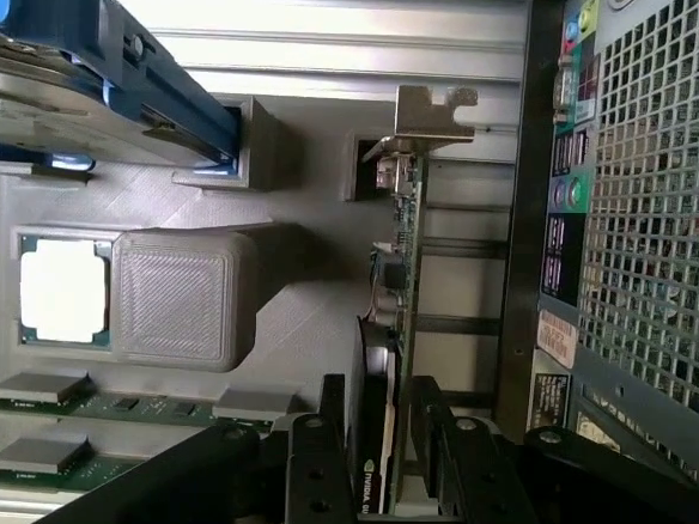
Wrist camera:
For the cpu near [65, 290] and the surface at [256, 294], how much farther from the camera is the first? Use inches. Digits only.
4.7

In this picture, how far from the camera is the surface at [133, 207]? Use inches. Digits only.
9.3

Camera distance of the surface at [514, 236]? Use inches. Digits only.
8.7

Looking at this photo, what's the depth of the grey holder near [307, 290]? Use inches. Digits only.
9.5

